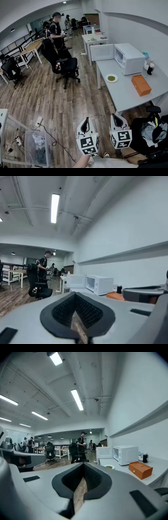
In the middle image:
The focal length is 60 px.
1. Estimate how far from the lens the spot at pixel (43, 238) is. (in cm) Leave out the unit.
283.6
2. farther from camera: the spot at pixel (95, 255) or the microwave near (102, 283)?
spot at pixel (95, 255)
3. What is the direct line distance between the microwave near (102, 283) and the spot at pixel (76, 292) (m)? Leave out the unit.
0.825
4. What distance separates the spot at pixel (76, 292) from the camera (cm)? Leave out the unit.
9.8
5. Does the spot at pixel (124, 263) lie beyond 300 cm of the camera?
no
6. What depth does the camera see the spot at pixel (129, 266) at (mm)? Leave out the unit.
1161
